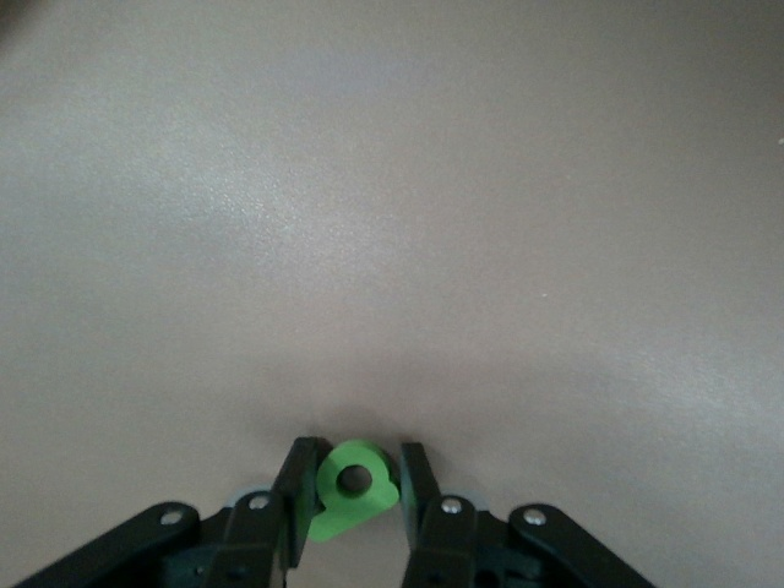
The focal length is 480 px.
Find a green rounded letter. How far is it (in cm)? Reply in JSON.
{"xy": [343, 508], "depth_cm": 14.9}
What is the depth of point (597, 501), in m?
0.155
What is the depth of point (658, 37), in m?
0.159
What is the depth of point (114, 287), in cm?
16.3
